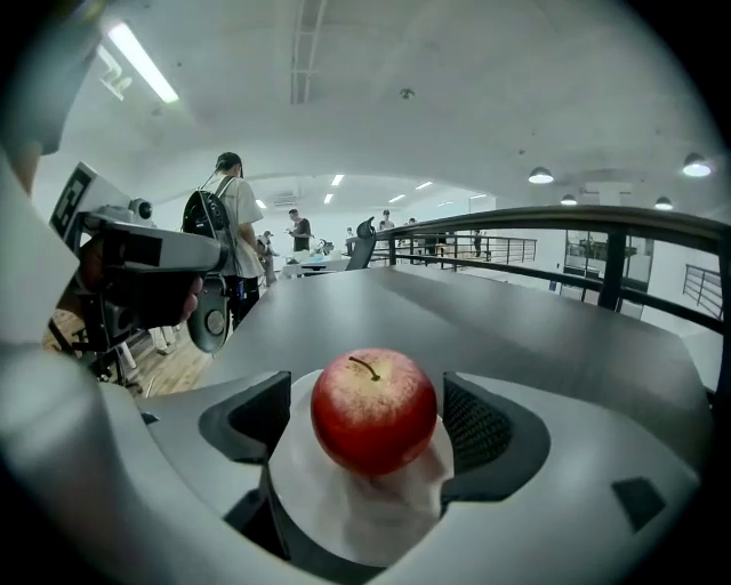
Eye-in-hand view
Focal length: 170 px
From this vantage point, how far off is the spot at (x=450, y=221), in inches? 31.8 inches.
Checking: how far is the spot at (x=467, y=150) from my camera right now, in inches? 108.3 inches.
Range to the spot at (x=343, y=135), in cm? 228.8 centimetres.
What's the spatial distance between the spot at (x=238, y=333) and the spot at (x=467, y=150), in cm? 462.6 centimetres.
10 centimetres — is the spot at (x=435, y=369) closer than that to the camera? No.
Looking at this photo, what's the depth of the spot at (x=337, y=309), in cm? 42.5 centimetres.
